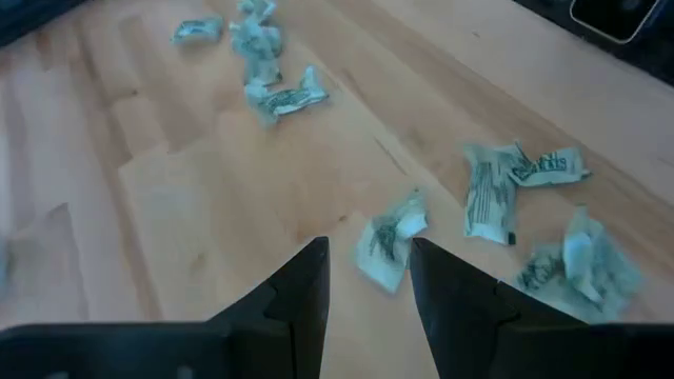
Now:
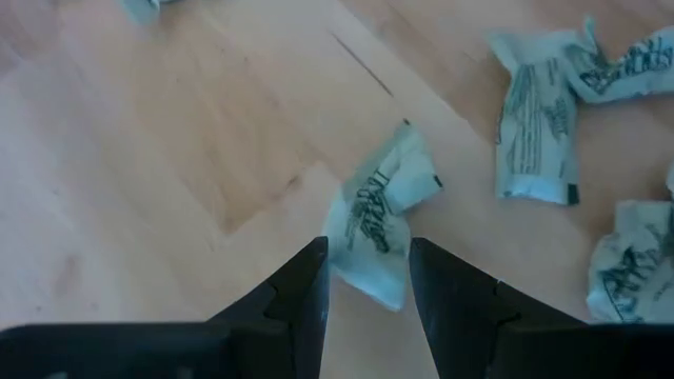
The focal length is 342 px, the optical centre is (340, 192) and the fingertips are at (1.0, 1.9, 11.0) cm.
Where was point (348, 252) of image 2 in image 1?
[369, 257]
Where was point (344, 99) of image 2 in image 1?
[379, 175]
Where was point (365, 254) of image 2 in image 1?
[380, 259]
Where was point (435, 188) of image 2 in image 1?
[424, 226]
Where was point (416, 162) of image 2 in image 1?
[416, 211]
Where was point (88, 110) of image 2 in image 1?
[227, 169]
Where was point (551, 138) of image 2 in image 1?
[496, 204]
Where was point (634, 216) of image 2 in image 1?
[541, 250]
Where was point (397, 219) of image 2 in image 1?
[401, 242]
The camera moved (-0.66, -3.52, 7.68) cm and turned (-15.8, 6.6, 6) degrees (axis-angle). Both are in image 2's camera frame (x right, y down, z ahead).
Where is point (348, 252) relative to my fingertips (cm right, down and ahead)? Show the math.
Match in image 1: (369, 257)
Lens distortion: small
Without the rotation = (369, 257) rotated by (15.8, -6.6, -6) degrees = (331, 161)
Parallax in y = 161 − 252 = -91 px
Pixels from centre = 161 − 192 = -31 px
Depth = (focal length × move down − pixels from centre × move ahead) ÷ parallax = (342 × (-3.52) − (-31) × 7.68) ÷ (-91) = (-1203.84 − (-238.08)) ÷ (-91) = -965.76 ÷ (-91) = 10.6 cm
Right of the camera = (x − centre x) × depth ÷ focal length = (348 − 340) × 10.6 ÷ 342 = 0.2 cm
Down from the camera = (y − centre y) × depth ÷ focal length = (252 − 192) × 10.6 ÷ 342 = 1.9 cm
Offset = (right, down, depth) − fingertips = (0.2, 1.9, 10.6) − (1.0, 1.9, 11.0) = (-0.8, 0.0, -0.4) cm
Would the fingertips close on that exact spot? yes
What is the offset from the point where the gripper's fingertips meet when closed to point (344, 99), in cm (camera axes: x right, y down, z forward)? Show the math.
Match in image 1: (379, 175)
Lens distortion: small
Without the rotation = (379, 175) rotated by (15.8, -6.6, -6) degrees = (333, 75)
Parallax in y = 75 − 99 = -24 px
Pixels from centre = 75 − 192 = -117 px
Depth = (focal length × move down − pixels from centre × move ahead) ÷ parallax = (342 × (-3.52) − (-117) × 7.68) ÷ (-24) = (-1203.84 − (-898.56)) ÷ (-24) = -305.28 ÷ (-24) = 12.7 cm
Right of the camera = (x − centre x) × depth ÷ focal length = (344 − 340) × 12.7 ÷ 342 = 0.1 cm
Down from the camera = (y − centre y) × depth ÷ focal length = (99 − 192) × 12.7 ÷ 342 = -3.5 cm
Offset = (right, down, depth) − fingertips = (0.1, -3.5, 12.7) − (1.0, 1.9, 11.0) = (-0.9, -5.4, 1.7) cm
Would the fingertips close on that exact spot? no
